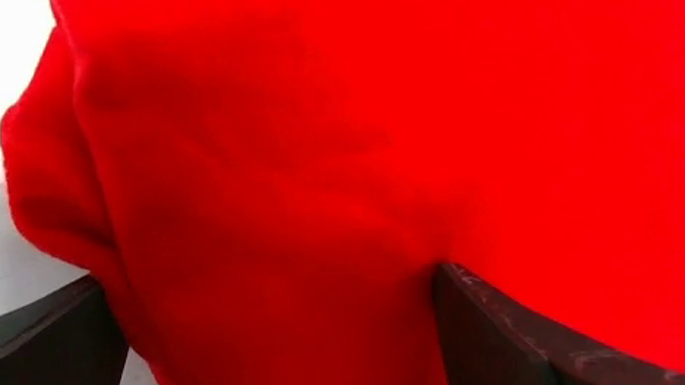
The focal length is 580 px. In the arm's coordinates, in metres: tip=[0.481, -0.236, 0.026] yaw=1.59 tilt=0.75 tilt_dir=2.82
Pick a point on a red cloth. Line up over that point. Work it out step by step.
Red cloth: at (332, 73)
Where the gripper would land: (283, 275)
Gap right in the picture ~ 0.008 m
Gap up in the picture ~ 0.051 m
Picture right, in the arm's axes = (cos(yaw), sin(yaw)) = (cos(1.59), sin(1.59)) = (-0.019, 1.000)
Picture up, in the arm's axes = (-sin(yaw), cos(yaw)) = (-1.000, -0.019)
Move = gap right * picture right + gap up * picture up = 0.008 * (-0.019, 1.000) + 0.051 * (-1.000, -0.019) = (-0.051, 0.007) m
Target = tip + move = (0.481, -0.236) + (-0.051, 0.007) = (0.430, -0.229) m
Length of the move = sqrt((-0.051)**2 + 0.007**2) = 0.051 m
Lined up to begin with (within 0.02 m)? 0.051 >= 0.02, so no
